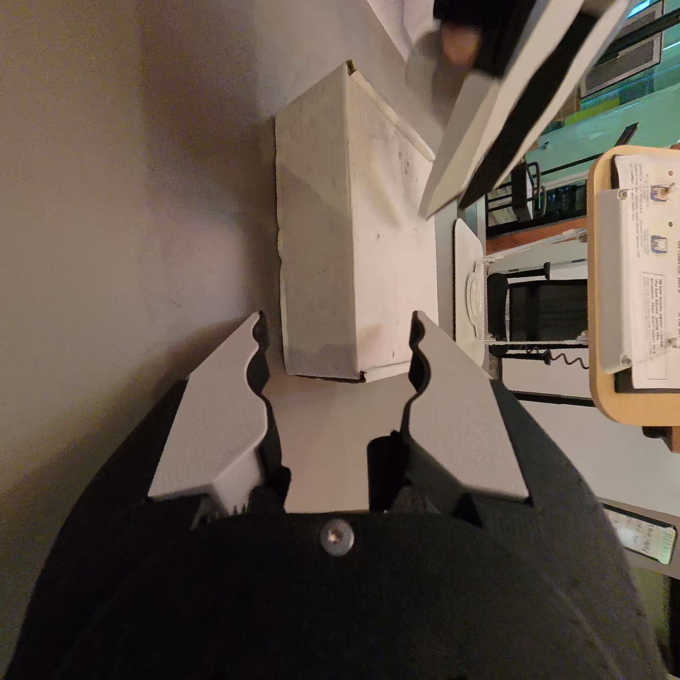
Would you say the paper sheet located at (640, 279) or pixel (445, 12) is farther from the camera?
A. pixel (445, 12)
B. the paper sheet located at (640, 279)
B. the paper sheet located at (640, 279)
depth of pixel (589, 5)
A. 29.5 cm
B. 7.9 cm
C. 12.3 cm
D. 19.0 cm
C. 12.3 cm
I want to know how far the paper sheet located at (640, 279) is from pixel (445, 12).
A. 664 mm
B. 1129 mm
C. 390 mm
C. 390 mm
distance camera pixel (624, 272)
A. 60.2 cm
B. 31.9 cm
B. 31.9 cm
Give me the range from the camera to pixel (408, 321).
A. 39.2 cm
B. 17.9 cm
B. 17.9 cm
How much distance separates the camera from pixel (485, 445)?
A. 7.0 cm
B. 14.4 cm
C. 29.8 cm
A. 7.0 cm
